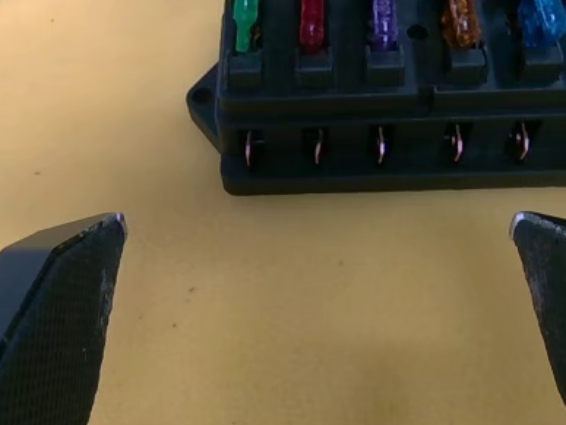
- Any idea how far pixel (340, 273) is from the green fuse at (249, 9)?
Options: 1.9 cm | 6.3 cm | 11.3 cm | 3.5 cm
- 6.3 cm
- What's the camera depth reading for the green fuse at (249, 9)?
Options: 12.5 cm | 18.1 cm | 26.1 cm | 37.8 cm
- 12.5 cm
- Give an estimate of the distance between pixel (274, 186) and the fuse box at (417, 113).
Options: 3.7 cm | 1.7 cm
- 3.7 cm
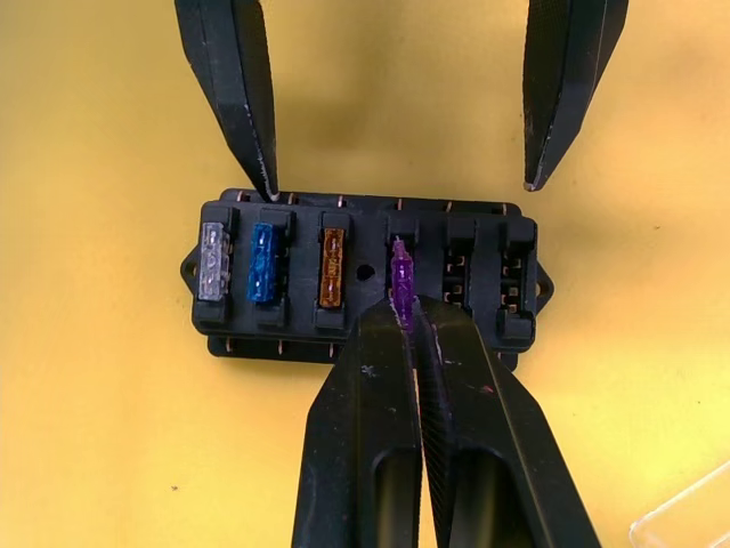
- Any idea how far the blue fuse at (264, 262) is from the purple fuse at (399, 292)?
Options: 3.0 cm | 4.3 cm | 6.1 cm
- 4.3 cm
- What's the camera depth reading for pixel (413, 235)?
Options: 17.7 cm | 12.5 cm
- 12.5 cm
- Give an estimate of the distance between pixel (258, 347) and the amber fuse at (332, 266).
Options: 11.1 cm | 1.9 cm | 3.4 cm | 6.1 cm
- 3.4 cm
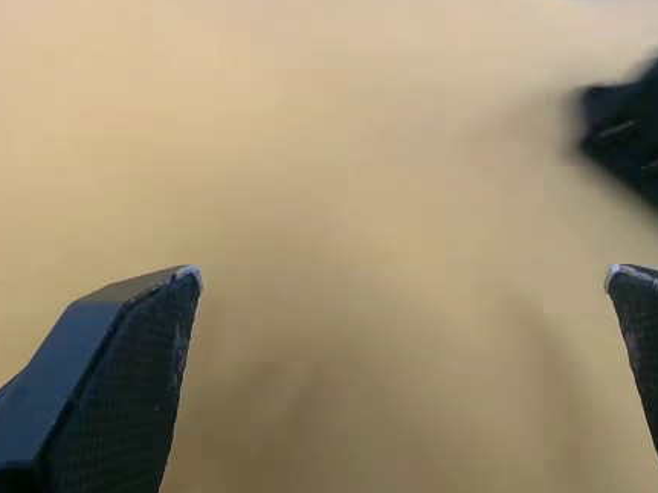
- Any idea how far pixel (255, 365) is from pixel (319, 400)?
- 1.3 cm
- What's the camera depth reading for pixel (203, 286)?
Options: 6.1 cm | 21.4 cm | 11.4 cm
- 11.4 cm
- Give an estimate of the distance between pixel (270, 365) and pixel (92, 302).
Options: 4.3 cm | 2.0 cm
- 4.3 cm
